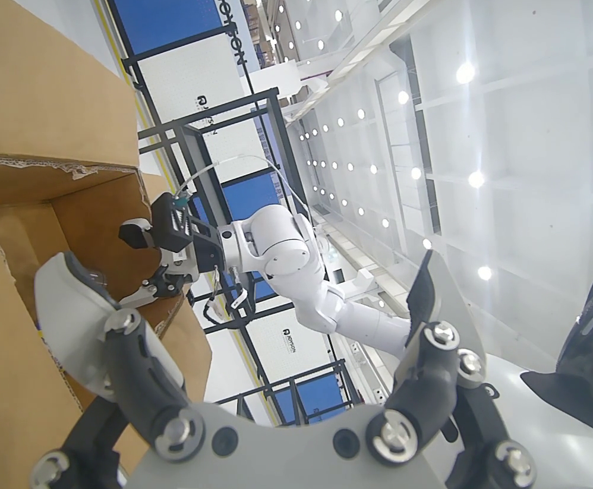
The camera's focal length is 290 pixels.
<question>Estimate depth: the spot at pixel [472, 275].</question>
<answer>From where the picture was taken, the spot at pixel [472, 275] is about 5.33 metres away.</answer>
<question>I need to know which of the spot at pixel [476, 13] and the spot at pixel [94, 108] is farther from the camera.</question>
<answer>Of the spot at pixel [476, 13] and the spot at pixel [94, 108], the one sitting further away is the spot at pixel [476, 13].</answer>
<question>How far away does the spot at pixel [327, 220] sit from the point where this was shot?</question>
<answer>From where the picture was taken, the spot at pixel [327, 220] is about 7.37 metres away.</answer>
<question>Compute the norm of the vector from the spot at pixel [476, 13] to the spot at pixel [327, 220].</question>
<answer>The direct distance between the spot at pixel [476, 13] and the spot at pixel [327, 220] works out to 4.76 metres.</answer>
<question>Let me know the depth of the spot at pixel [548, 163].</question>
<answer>From the viewpoint of this photo, the spot at pixel [548, 163] is 3.96 metres away.</answer>
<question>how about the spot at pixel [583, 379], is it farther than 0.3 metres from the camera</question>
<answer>Yep</answer>
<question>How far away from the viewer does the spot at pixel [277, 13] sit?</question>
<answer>The spot at pixel [277, 13] lies at roughly 5.99 metres from the camera.</answer>
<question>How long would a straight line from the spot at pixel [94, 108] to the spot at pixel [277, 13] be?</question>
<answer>Straight-line distance, the spot at pixel [94, 108] to the spot at pixel [277, 13]: 7.50 metres.</answer>
